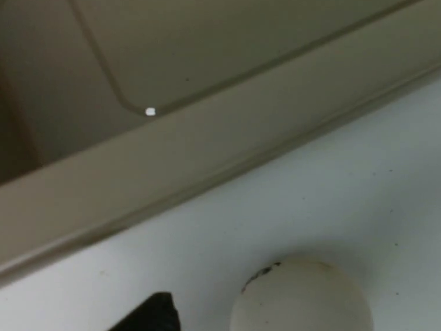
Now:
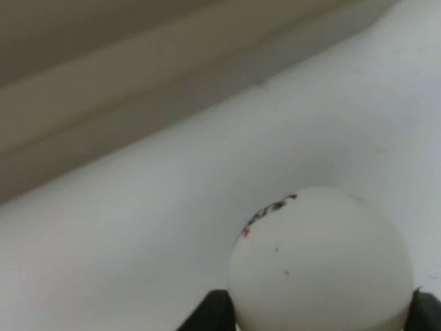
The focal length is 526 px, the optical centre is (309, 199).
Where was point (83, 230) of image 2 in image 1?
[308, 208]
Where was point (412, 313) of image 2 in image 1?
on the gripper
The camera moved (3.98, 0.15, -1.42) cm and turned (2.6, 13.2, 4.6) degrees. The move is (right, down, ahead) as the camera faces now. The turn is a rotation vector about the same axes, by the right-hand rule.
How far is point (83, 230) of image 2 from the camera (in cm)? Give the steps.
Same point in image 1: (308, 208)
Lens distortion: small
With the camera's turn undone = (308, 208) rotated by (-2.6, -13.2, -4.6) degrees = (186, 238)
Disparity in x = 186 - 83 = 103 px
Pixels from centre = 186 - 309 = -123 px
Depth = (focal length · move right - pixels from centre · move ahead) / disparity = (526 · 3.98 - (-123) · (-1.42)) / 103 = (2093.48 - 174.66) / 103 = 1918.82 / 103 = 18.6 cm
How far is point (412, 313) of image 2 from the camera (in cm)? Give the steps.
Same point in image 1: it moves with the camera, so can't triangulate
Depth ≈ 10.9 cm
